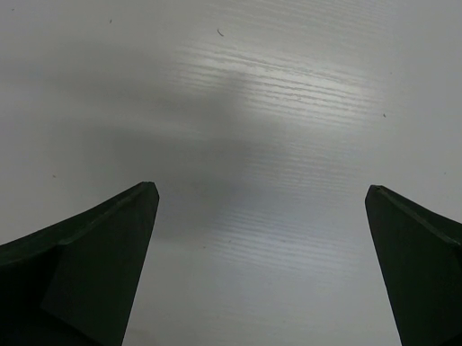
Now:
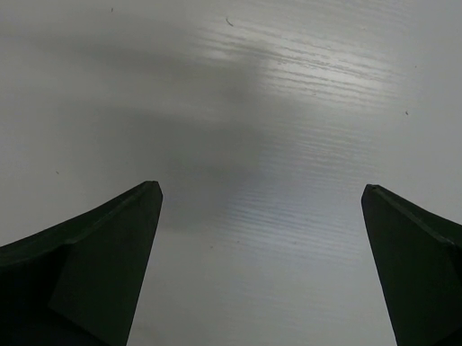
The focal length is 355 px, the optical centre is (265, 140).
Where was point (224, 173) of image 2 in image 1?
[215, 175]
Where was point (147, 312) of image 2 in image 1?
[141, 315]
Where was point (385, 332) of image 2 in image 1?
[372, 327]
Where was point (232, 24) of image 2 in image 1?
[222, 35]
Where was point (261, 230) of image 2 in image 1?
[251, 230]
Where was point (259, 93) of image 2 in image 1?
[248, 99]
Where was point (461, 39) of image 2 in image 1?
[431, 48]
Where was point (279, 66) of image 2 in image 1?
[266, 73]
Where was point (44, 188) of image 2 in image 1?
[40, 192]
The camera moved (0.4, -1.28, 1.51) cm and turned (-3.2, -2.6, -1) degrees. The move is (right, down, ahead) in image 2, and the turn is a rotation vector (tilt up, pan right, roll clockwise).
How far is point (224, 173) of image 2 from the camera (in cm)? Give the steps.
In image 1: (215, 175)
Lens distortion: small
Without the rotation = (215, 175) rotated by (3.2, 2.6, 1) degrees = (231, 154)
Shift in y = 154 - 173 = -19 px
Pixels from centre = 154 - 140 = 14 px
Depth = (focal length · move down - pixels from centre · move ahead) / shift = (355 · (-1.28) - 14 · 1.51) / (-19) = (-454.4 - 21.14) / (-19) = -475.54 / (-19) = 25.0 cm
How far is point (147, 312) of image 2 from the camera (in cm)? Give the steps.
In image 1: (141, 315)
Lens distortion: small
Without the rotation = (141, 315) rotated by (3.2, 2.6, 1) degrees = (159, 287)
Shift in y = 287 - 312 = -25 px
Pixels from centre = 287 - 140 = 147 px
Depth = (focal length · move down - pixels from centre · move ahead) / shift = (355 · (-1.28) - 147 · 1.51) / (-25) = (-454.4 - 221.97) / (-25) = -676.37 / (-25) = 27.1 cm
